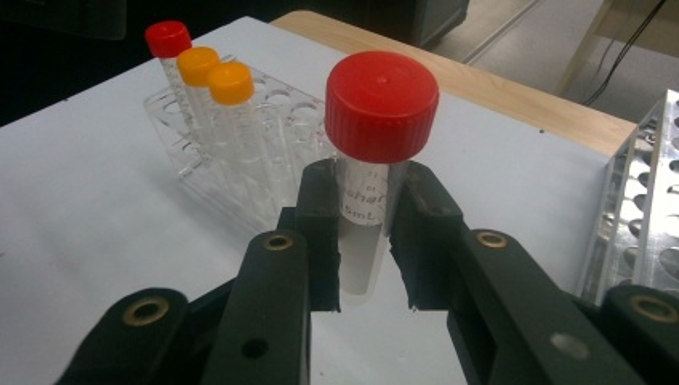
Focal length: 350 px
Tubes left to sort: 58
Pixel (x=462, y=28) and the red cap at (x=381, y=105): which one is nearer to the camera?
red cap at (x=381, y=105)
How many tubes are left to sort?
There are 58 tubes left to sort.
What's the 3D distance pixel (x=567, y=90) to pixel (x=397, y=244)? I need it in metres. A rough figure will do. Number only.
1.80
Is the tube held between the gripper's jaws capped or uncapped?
Capped
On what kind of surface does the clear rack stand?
The clear rack stands on a plain white tabletop.
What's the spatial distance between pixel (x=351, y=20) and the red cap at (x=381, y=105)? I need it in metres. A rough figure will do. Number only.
1.45
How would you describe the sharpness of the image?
Slightly soft and grainy
